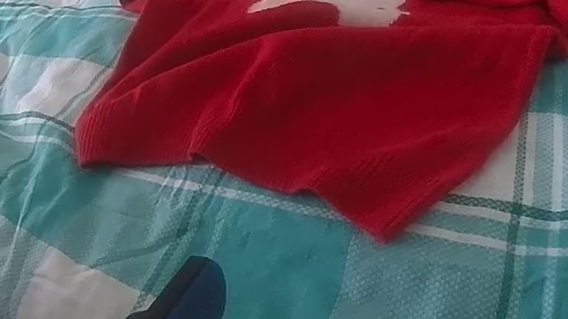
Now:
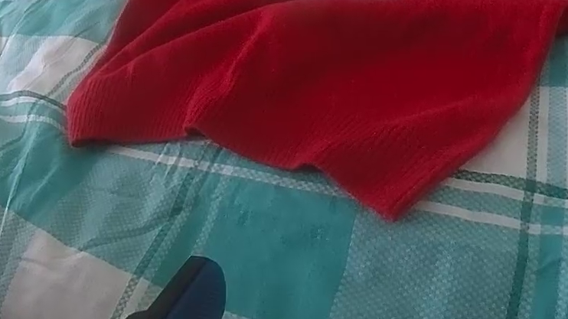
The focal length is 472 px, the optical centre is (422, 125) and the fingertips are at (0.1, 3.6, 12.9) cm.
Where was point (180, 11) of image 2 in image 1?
[183, 37]
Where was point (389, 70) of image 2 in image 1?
[383, 98]
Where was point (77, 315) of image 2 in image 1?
out of view
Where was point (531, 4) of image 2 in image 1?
[520, 33]
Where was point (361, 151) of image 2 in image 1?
[356, 177]
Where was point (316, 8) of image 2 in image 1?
[314, 36]
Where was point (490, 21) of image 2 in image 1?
[479, 50]
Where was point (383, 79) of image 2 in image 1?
[377, 106]
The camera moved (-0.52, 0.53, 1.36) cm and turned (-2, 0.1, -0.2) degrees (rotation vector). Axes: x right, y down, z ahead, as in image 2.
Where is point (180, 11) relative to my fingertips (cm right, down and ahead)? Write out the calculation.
In image 1: (183, 37)
Lens distortion: too large to triangulate
Depth by eye: about 29.7 cm
Right of the camera: about -17.2 cm
Down from the camera: about -8.2 cm
Offset = (right, down, depth) - fingertips = (-17.2, -8.2, 29.7) - (0.1, 3.6, 12.9) = (-17.3, -11.8, 16.8) cm
Between the fingers? no
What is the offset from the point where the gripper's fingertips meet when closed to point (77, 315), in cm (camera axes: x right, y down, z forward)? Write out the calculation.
In image 1: out of view, so can't triangulate
Depth by eye: about 16.5 cm
Right of the camera: about -16.3 cm
Down from the camera: about 9.0 cm
Offset = (right, down, depth) - fingertips = (-16.3, 9.0, 16.5) - (0.1, 3.6, 12.9) = (-16.4, 5.4, 3.6) cm
Between the fingers? no
